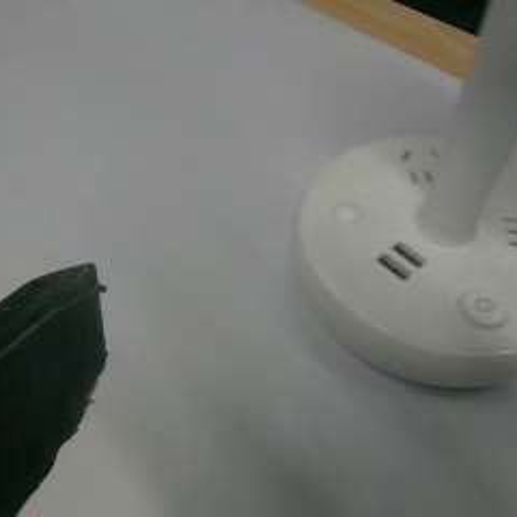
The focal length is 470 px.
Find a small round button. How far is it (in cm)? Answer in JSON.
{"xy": [483, 306], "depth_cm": 16.2}
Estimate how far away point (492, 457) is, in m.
0.16
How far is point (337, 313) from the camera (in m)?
0.17
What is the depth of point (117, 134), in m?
0.27
